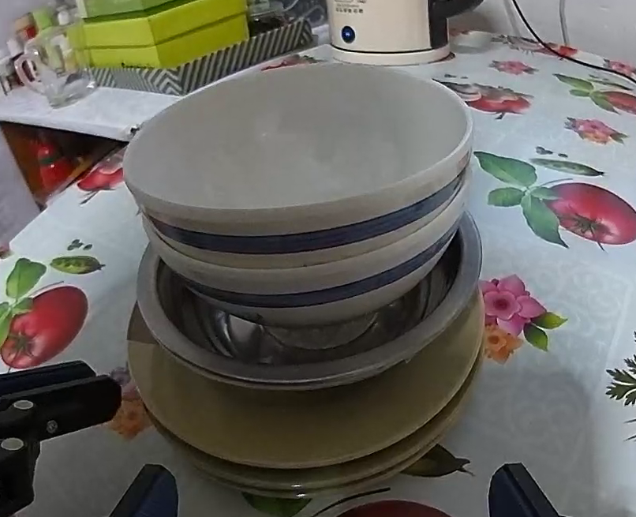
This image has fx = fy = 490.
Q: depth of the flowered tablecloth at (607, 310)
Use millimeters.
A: 213 millimeters
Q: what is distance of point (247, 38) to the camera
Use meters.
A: 0.614 meters
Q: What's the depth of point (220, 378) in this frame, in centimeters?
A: 14.1 centimeters
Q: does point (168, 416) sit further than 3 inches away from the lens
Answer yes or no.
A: yes
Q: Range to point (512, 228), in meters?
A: 0.270 meters
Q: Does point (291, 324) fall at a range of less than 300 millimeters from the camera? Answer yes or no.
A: yes
